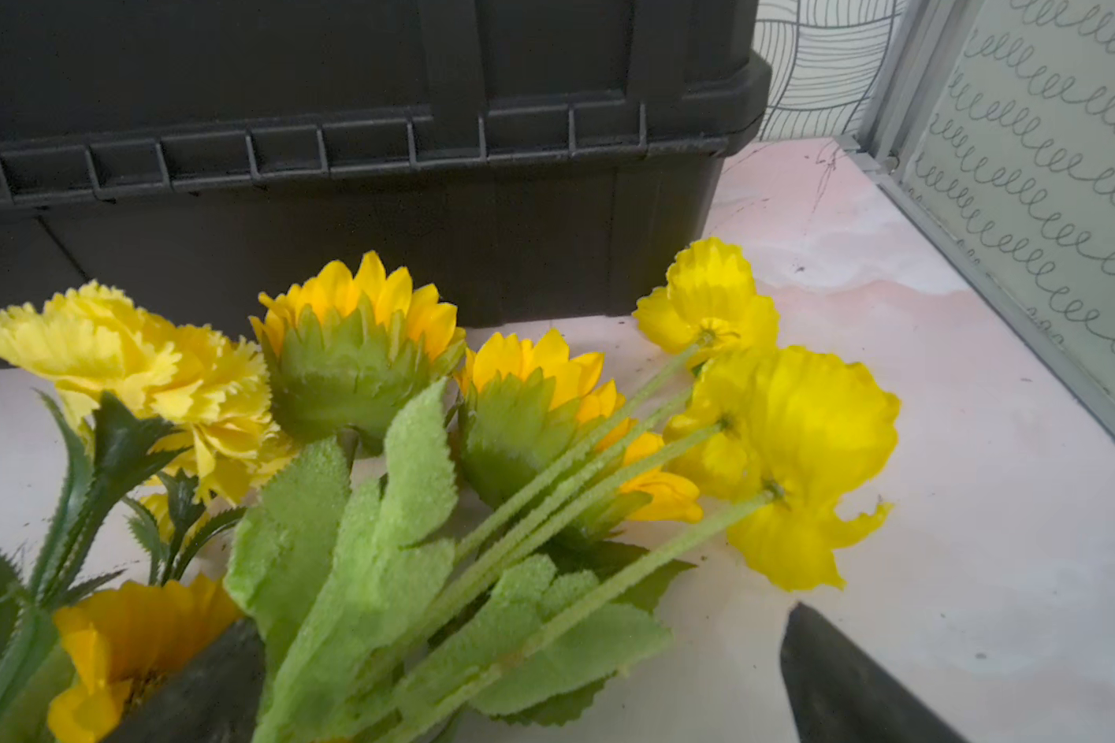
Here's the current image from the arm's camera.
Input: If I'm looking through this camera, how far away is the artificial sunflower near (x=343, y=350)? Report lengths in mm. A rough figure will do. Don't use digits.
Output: one hundred seventy-nine millimetres
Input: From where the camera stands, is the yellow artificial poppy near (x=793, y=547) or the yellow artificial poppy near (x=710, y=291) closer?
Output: the yellow artificial poppy near (x=793, y=547)
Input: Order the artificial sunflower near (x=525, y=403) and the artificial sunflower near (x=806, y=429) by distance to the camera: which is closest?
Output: the artificial sunflower near (x=806, y=429)
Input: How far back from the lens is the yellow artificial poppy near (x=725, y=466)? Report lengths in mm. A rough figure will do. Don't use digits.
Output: one hundred seventy-seven millimetres
